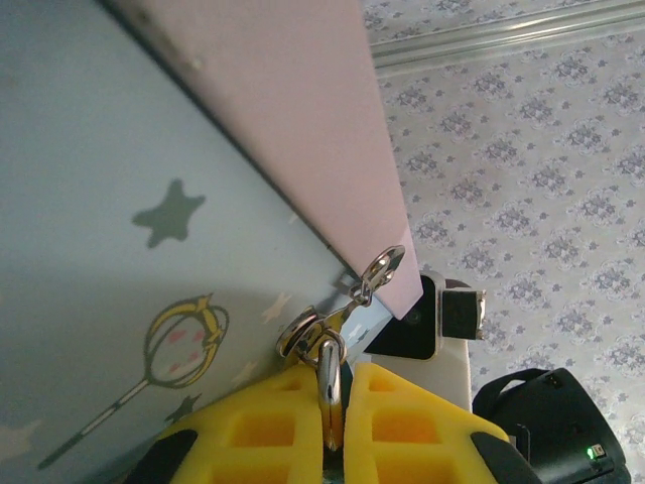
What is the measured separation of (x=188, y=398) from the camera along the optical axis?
0.223 feet

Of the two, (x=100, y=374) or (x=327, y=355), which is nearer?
(x=100, y=374)

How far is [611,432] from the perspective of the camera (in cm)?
20.6

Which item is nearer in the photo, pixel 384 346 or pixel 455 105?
pixel 384 346

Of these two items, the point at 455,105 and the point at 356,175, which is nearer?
the point at 356,175

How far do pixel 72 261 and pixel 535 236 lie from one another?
0.70 metres

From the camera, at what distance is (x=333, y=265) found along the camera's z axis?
80 millimetres

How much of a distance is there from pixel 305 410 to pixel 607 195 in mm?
722

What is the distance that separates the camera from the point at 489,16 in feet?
2.07

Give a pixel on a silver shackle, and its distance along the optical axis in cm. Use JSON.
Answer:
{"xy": [329, 366], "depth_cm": 7.7}

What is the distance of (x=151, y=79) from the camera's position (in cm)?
3.6

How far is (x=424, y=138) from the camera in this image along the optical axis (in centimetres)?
67.4

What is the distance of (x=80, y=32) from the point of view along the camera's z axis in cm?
3.1

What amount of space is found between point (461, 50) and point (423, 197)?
0.845 ft

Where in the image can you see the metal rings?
(380,267)

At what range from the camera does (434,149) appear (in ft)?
2.20

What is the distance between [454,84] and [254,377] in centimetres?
70.5

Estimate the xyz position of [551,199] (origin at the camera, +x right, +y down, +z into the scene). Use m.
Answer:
(0.364, -0.070, 0.636)

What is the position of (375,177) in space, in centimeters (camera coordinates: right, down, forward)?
(0.9, -1.2, 7.1)
